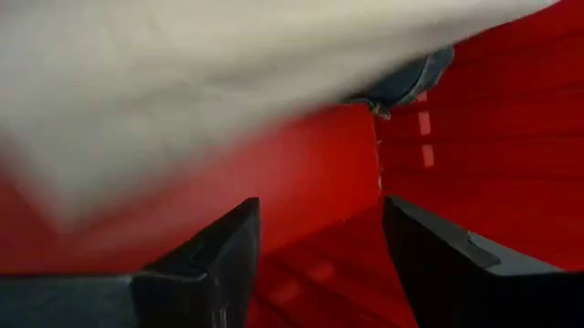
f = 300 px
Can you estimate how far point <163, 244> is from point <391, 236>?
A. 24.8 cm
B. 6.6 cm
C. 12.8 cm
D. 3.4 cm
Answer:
C
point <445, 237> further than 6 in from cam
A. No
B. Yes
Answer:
A
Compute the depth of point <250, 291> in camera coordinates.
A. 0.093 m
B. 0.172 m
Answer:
A
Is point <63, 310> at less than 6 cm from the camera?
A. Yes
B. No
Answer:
A
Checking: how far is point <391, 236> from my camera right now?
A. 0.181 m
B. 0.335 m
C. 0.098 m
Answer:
C
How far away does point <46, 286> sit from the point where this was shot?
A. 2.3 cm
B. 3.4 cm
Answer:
B
